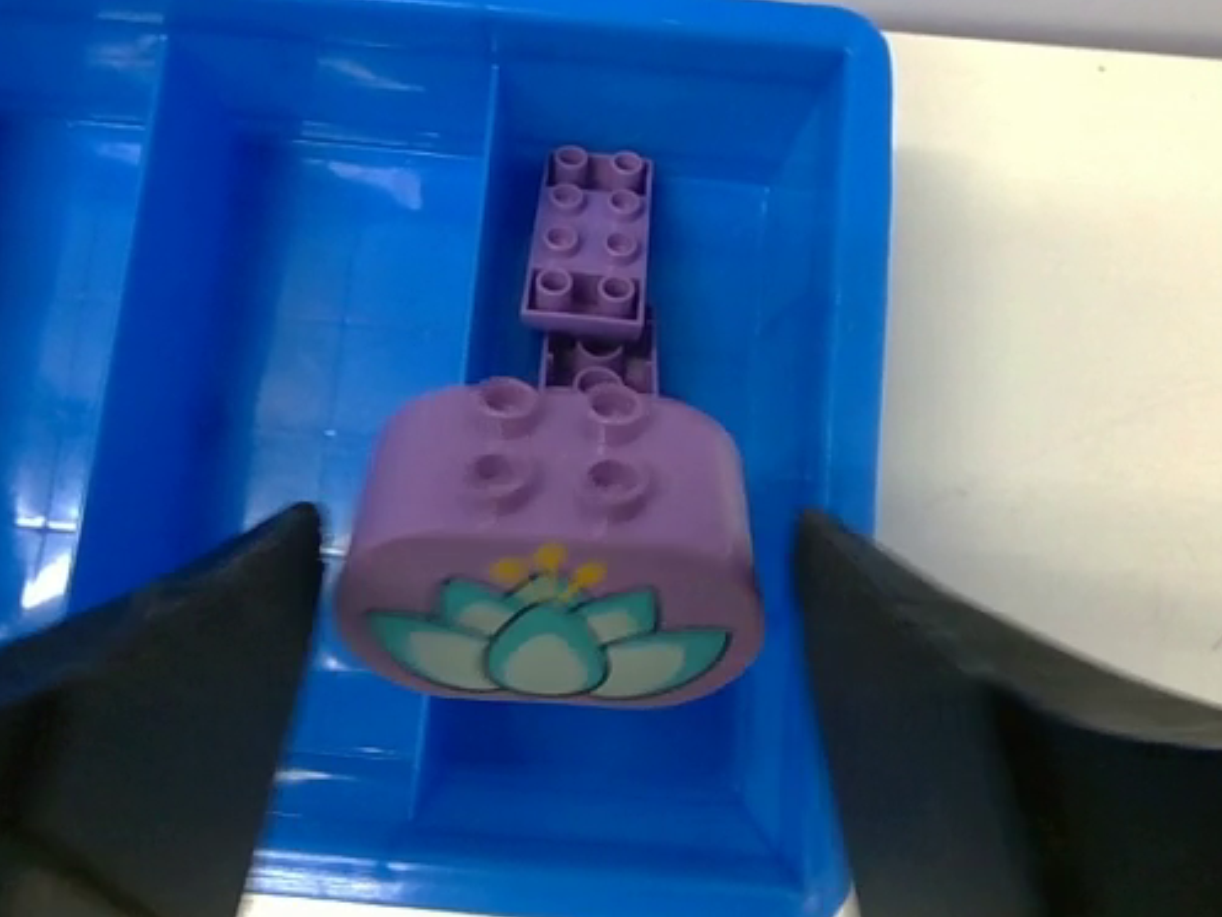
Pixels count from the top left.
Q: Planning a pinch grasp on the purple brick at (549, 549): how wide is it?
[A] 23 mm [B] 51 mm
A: [B]
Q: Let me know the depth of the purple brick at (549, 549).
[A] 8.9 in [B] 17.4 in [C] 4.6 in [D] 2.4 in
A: [C]
